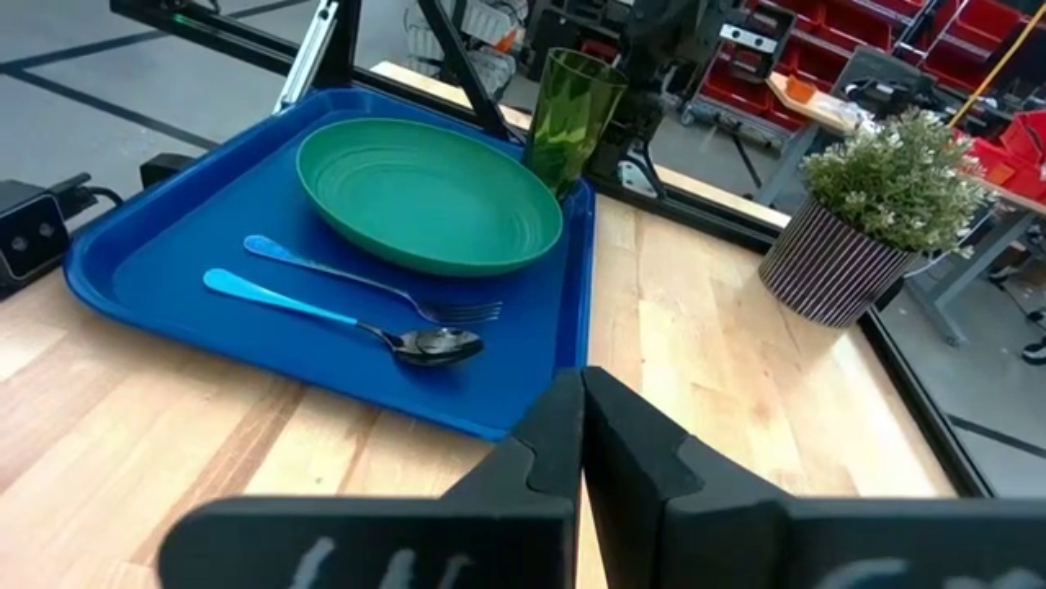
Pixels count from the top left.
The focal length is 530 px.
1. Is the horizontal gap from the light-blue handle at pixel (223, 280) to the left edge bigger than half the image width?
no
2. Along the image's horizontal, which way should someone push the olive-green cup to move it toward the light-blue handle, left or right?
left
